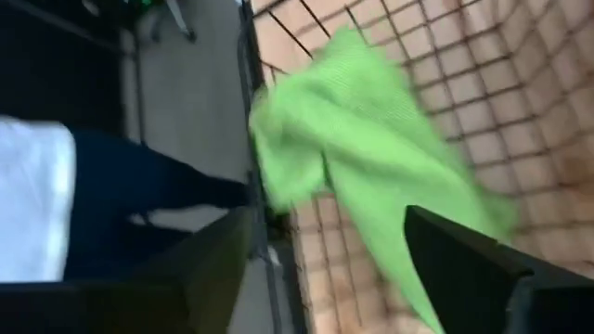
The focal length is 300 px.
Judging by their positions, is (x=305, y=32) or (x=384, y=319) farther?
(x=305, y=32)

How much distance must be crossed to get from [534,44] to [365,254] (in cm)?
22.6

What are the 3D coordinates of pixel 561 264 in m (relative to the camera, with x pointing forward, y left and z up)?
(0.216, -0.188, -0.070)

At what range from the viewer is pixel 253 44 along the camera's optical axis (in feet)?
1.315

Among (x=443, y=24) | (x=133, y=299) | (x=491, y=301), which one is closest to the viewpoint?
(x=133, y=299)

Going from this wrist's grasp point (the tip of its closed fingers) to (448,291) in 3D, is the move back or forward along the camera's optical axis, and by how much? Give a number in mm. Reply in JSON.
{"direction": "back", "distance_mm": 29}

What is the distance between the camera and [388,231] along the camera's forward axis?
0.207 meters

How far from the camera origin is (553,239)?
0.721 feet

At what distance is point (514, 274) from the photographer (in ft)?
0.197

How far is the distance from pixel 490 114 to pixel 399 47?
106mm

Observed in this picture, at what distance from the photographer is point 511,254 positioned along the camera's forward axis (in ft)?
0.226

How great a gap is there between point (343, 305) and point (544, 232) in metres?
0.179

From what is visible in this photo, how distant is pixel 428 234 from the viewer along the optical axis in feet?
0.290

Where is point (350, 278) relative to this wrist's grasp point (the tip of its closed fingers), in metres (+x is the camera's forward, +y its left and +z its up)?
(0.184, -0.036, -0.089)

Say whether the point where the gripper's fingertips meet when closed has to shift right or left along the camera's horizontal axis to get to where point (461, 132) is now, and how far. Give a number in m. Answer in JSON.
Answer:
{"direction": "right", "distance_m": 0.127}

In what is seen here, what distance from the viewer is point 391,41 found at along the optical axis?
0.300 metres

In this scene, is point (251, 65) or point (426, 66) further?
point (251, 65)

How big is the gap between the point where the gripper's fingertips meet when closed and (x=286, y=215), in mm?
226

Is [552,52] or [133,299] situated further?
[552,52]

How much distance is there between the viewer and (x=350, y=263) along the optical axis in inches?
11.64

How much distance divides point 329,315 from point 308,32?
1.046ft

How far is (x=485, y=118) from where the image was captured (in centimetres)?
25.0

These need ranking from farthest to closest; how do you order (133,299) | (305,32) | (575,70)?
1. (305,32)
2. (575,70)
3. (133,299)

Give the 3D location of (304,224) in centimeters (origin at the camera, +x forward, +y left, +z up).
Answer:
(32.5, -0.3, -6.0)

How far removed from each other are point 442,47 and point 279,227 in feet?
0.792

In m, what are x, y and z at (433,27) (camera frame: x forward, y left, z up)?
(0.280, -0.123, 0.132)

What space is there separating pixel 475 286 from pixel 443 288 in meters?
0.014
